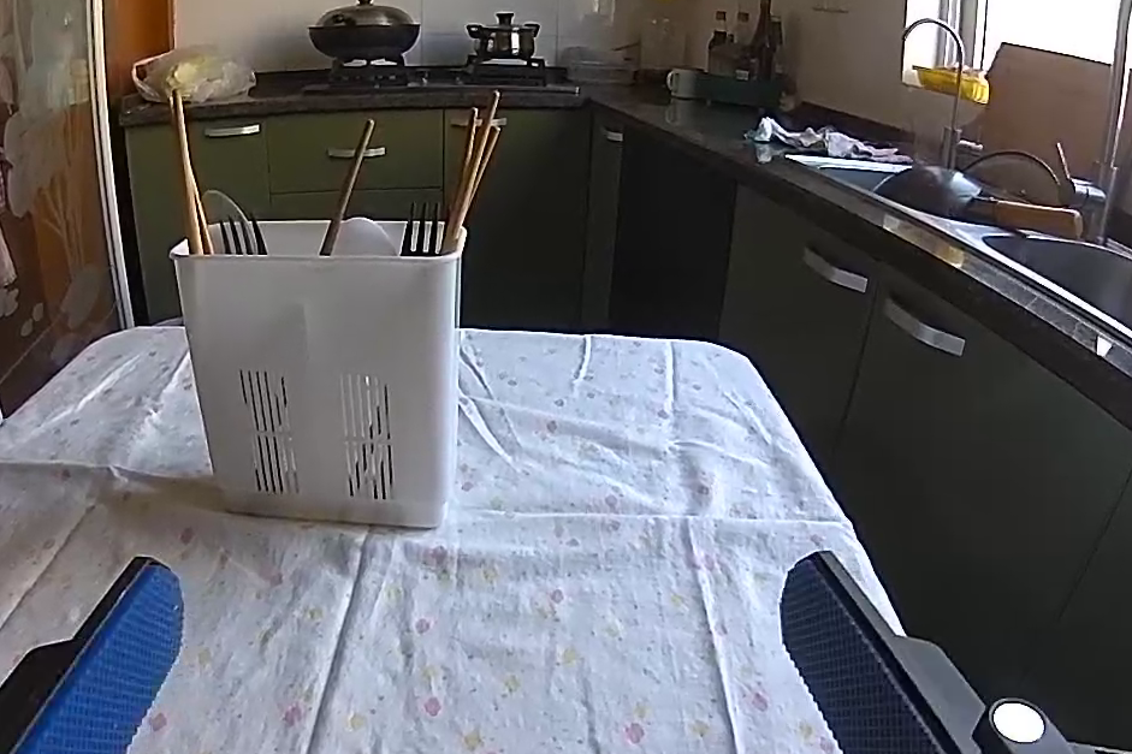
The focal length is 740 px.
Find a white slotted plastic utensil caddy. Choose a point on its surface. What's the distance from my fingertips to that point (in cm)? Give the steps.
Where the fingertips would meet: pixel (478, 569), depth ≈ 12.9 cm
White slotted plastic utensil caddy: pixel (321, 366), depth ≈ 35.9 cm
Forward = object depth - fingertip depth = 35.9 - 12.9 = 23.0 cm
Right of the fingertips ≈ -7.5 cm
Down from the fingertips ≈ -3.6 cm
Total distance = √(forward² + right² + down²) = √(23.0² + (-7.5)² + (-3.6)²) = 24.5 cm
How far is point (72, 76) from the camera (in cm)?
149.2
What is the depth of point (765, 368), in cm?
105.8
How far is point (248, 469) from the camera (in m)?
0.394
